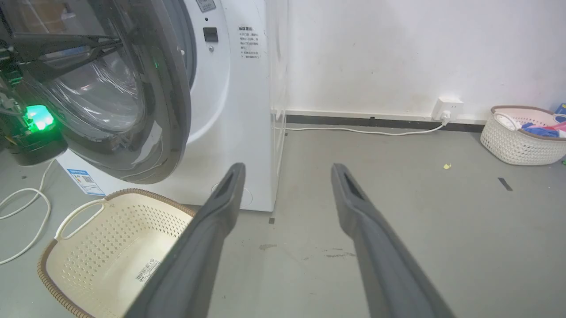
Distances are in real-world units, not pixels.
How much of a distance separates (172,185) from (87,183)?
0.286 meters

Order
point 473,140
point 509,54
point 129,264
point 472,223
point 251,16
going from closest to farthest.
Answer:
point 251,16 → point 129,264 → point 472,223 → point 509,54 → point 473,140

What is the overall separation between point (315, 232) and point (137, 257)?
1.563ft

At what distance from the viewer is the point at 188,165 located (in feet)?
1.762

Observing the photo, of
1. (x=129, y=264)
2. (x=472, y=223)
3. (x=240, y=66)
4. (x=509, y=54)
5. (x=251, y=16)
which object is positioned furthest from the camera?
(x=509, y=54)

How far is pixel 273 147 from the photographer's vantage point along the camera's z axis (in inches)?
19.54

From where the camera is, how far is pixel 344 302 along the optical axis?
1.577ft

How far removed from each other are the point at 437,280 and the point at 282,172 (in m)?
0.537

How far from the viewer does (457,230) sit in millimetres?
611

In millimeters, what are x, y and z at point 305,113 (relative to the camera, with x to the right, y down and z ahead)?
(110, -206, 1004)

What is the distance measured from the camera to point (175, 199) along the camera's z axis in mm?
636

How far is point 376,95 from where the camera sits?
922 mm

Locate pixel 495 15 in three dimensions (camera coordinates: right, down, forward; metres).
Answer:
(0.741, -0.495, 0.697)

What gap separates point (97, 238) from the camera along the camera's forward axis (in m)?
0.504

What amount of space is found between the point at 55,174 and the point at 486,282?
1429mm

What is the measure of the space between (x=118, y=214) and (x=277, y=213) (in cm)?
42.3

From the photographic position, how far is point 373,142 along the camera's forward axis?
93.4cm

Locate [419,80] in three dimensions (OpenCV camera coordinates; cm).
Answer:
(56.0, -31.6, 86.7)

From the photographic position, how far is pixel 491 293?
481 millimetres

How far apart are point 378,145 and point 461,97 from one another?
406 millimetres

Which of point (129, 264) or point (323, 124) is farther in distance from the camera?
point (323, 124)

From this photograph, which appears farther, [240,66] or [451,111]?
[451,111]

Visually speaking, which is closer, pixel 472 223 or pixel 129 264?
pixel 129 264
